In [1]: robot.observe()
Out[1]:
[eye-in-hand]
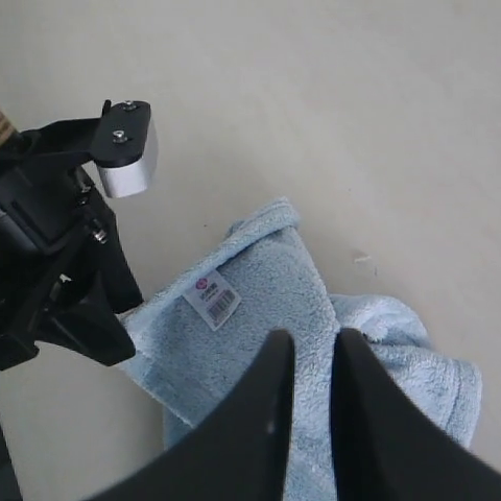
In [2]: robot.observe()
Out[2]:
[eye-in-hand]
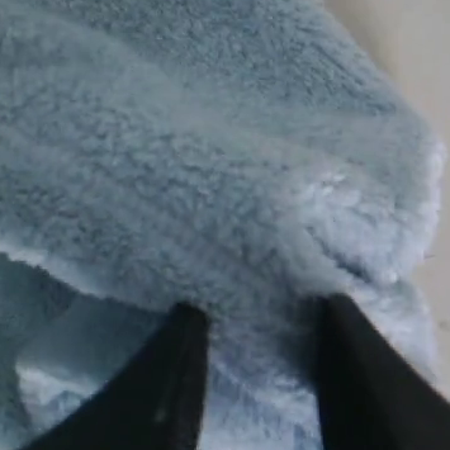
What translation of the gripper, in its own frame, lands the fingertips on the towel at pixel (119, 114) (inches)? 1.2 in to the left, 1.5 in up, 0.9 in forward.
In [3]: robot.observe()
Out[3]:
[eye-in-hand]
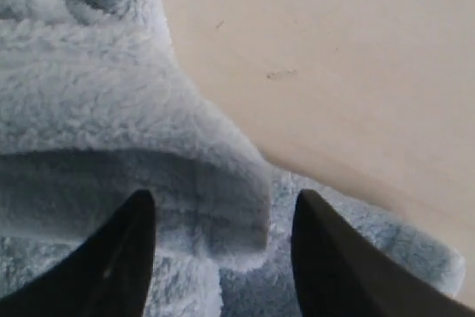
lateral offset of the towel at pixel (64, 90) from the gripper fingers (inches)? 1.4 in to the left.
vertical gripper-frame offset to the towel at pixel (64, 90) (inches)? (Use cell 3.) 1.6 in up.
